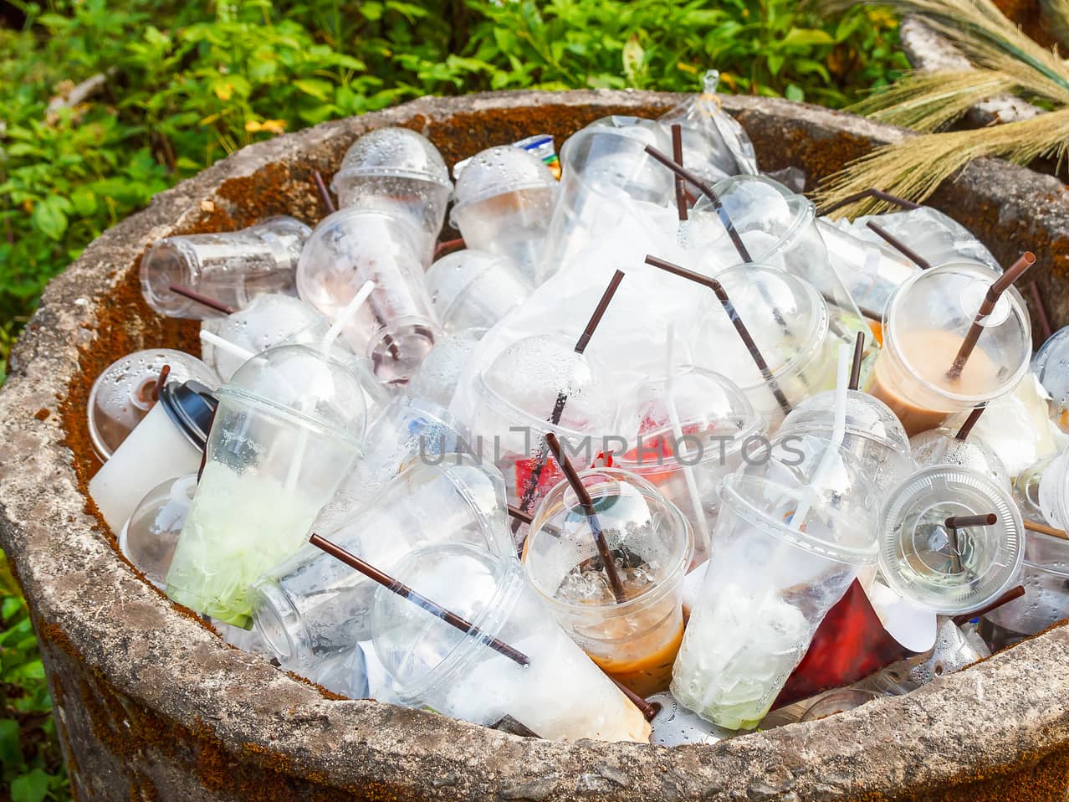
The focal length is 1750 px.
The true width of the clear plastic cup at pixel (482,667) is 3.2 in.
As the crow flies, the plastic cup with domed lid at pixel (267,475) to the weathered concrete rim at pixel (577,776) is 11.6 in.
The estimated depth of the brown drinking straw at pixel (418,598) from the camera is 37.6 in.
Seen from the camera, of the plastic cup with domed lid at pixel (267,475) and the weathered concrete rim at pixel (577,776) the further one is the plastic cup with domed lid.
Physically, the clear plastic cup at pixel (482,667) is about 6.6 in in length.
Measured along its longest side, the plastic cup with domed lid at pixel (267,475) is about 6.7 in.
